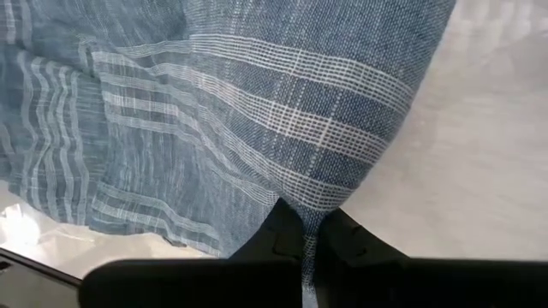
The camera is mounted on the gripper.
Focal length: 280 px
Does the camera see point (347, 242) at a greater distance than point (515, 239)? no
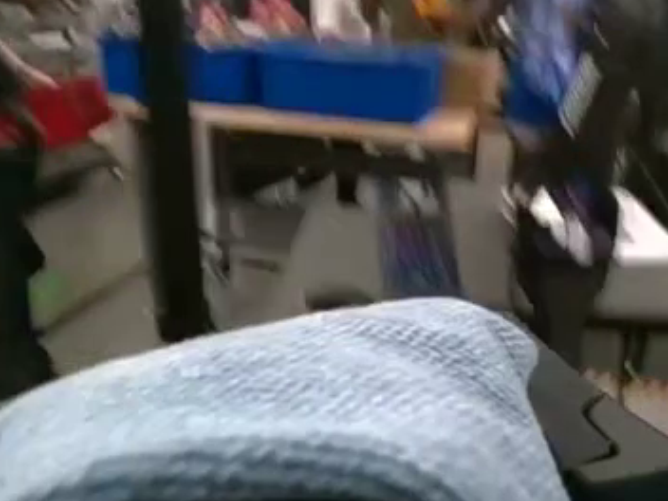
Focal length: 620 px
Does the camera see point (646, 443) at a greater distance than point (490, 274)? no
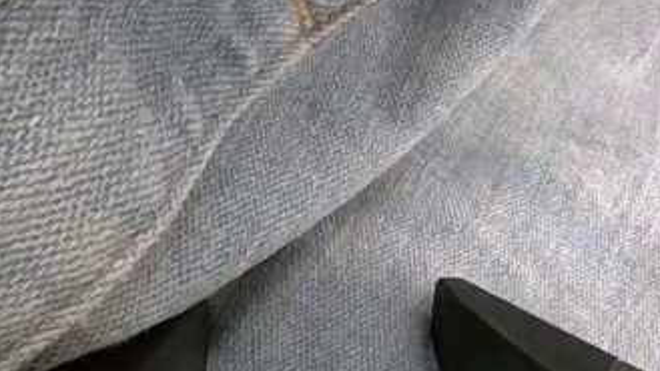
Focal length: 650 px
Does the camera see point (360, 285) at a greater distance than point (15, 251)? yes
